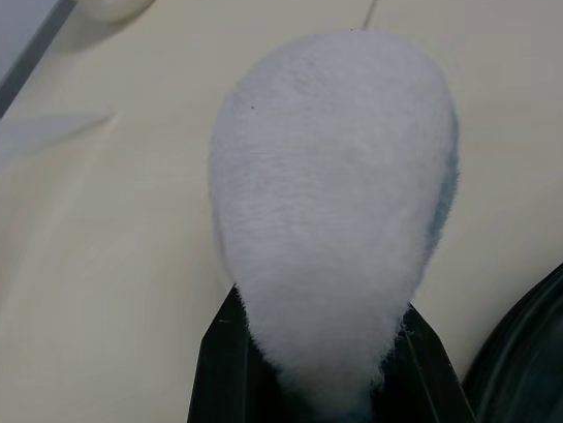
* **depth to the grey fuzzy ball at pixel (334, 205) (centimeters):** 5.7
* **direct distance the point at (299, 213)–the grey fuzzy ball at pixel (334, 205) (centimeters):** 0.5
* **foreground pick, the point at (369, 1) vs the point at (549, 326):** point at (549, 326)
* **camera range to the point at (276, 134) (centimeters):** 6.5
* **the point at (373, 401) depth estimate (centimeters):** 6.5
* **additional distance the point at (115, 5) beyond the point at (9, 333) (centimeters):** 8.9
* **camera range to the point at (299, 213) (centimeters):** 5.8
